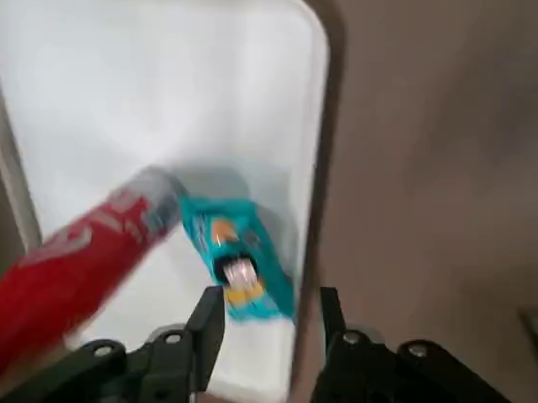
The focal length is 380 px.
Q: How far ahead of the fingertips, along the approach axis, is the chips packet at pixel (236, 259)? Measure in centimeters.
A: 8.9cm.
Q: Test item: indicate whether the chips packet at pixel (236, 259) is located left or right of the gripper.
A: Left.
